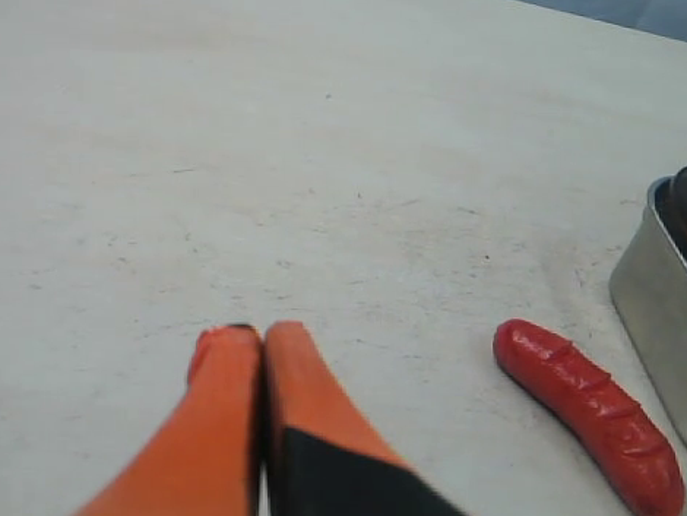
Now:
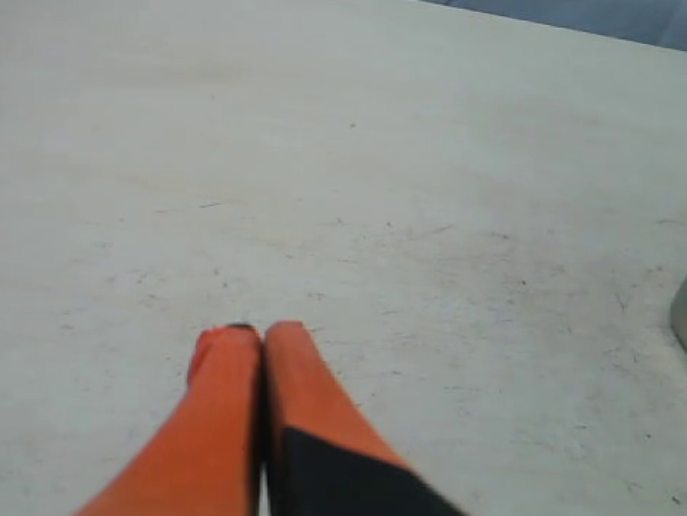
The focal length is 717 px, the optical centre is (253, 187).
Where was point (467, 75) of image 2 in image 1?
[444, 50]
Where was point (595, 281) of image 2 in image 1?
[556, 258]
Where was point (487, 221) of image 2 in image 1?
[455, 196]
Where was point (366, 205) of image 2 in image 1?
[338, 176]
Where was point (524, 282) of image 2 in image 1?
[487, 257]
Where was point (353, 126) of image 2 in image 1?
[328, 97]
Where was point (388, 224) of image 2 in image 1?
[358, 196]
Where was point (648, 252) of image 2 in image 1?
[608, 231]
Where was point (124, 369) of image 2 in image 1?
[92, 329]
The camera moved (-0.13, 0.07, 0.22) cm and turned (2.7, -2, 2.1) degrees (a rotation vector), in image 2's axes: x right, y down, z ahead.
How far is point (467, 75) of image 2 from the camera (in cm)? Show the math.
In image 1: (444, 50)
Lens distortion: small
Corrected for the turn = (444, 50) rotated by (-2.7, 2, -2.1) degrees = (465, 76)
Shift in x = 465 - 467 = -2 px, too small to triangulate
Estimated depth ≈ 55.7 cm
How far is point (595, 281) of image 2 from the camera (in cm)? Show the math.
In image 1: (556, 258)
Lens distortion: small
Corrected for the turn = (556, 258) rotated by (-2.7, 2, -2.1) degrees = (591, 282)
Shift in x = 591 - 595 = -4 px, too small to triangulate
Estimated depth ≈ 39.2 cm
